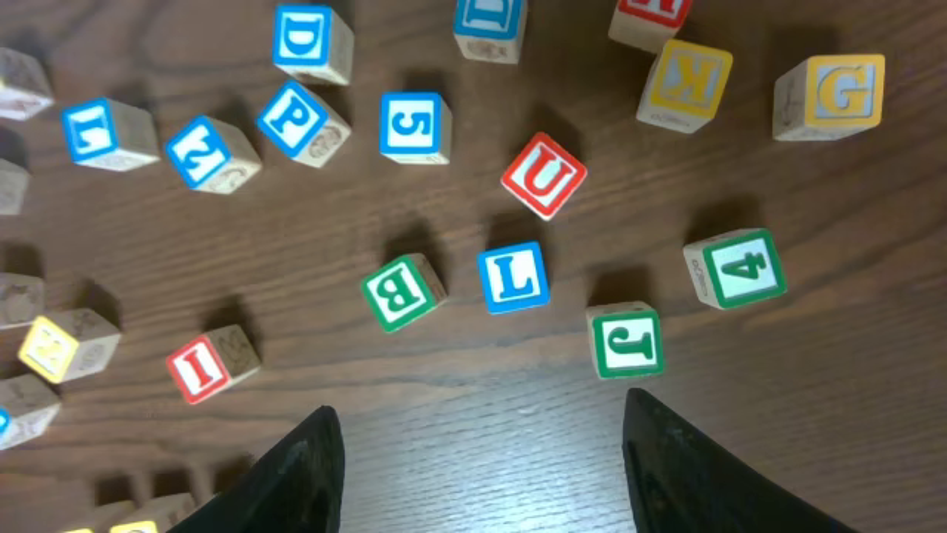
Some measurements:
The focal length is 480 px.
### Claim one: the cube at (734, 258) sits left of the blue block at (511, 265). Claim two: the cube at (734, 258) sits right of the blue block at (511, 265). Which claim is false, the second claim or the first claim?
the first claim

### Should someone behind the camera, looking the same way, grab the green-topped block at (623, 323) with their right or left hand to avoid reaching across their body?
right

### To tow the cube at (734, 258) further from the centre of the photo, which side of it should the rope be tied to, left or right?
right

